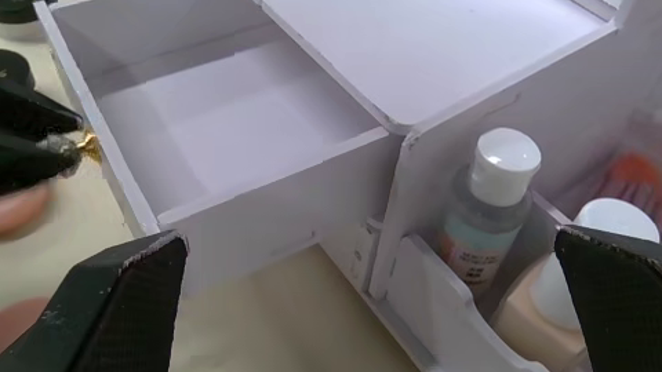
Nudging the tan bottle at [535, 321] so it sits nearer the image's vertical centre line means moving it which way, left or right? left
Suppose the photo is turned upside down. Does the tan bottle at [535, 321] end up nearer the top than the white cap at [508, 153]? yes
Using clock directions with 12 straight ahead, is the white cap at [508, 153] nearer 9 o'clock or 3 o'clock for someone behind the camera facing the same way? 3 o'clock
